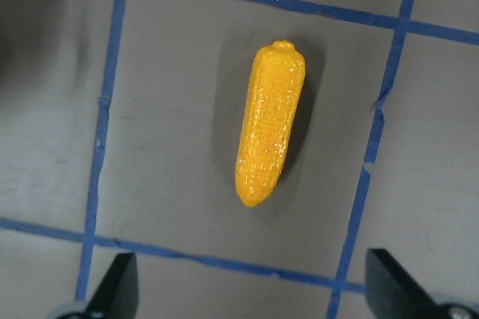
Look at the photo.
Moving straight along its axis, the tool tip reaches the level of the corn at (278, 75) after 13 centimetres.
Seen from the wrist camera, the corn is offset from the fingertips by 3 centimetres to the right.
In the tool frame, the up-or-down offset from the tool line to the corn is 8 centimetres up.
